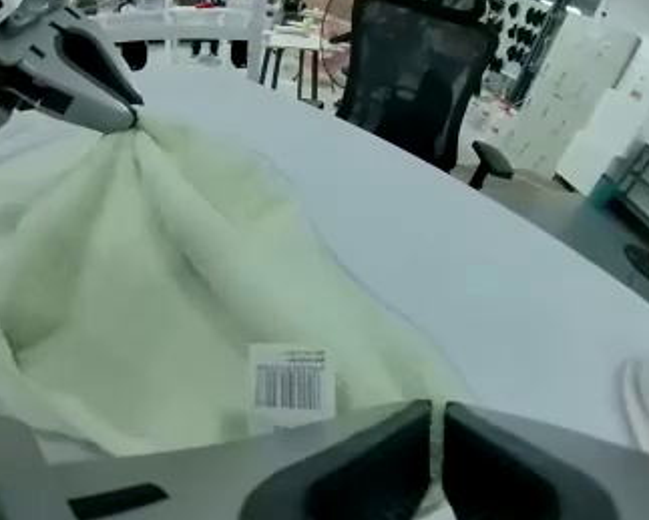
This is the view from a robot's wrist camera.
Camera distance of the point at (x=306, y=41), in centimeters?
It's about 215.0cm away.

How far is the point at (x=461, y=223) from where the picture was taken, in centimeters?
That's 30.4cm.

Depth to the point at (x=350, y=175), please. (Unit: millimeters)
351mm from the camera.

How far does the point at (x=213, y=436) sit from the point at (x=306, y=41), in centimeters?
That's roughly 267.7cm.

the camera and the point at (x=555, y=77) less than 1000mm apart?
Nope.

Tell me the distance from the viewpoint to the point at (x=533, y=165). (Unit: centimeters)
Close to 250.4cm.

